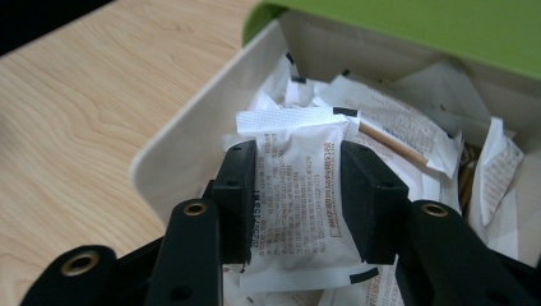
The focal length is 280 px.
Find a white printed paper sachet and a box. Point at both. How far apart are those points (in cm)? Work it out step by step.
White printed paper sachet: at (305, 254), depth ≈ 8.7 cm
Box: at (341, 35), depth ≈ 15.0 cm
Offset in the image plane ≈ 10.0 cm
Depth offset = 15.0 − 8.7 = 6.3 cm
Distance = √(offset in the image plane² + depth offset²) = √(10.0² + 6.3²) = 11.8 cm
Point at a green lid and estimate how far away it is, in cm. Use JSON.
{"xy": [485, 31], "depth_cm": 11.1}
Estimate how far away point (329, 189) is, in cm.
9.3
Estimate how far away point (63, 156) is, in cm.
24.6
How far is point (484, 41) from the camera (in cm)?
10.5
